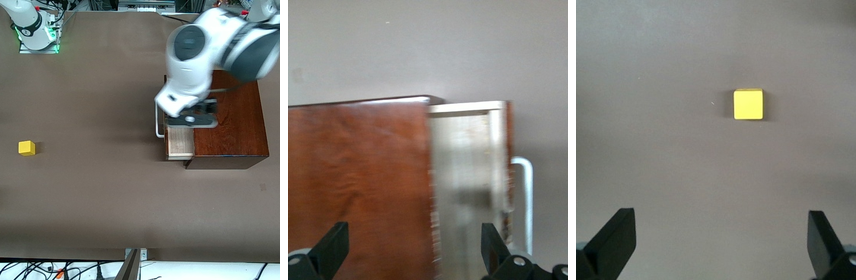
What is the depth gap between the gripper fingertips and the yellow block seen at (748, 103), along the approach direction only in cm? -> 35.4 centimetres
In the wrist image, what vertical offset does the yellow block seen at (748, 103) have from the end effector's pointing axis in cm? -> up by 3.1 centimetres
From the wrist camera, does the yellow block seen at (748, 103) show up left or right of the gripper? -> right
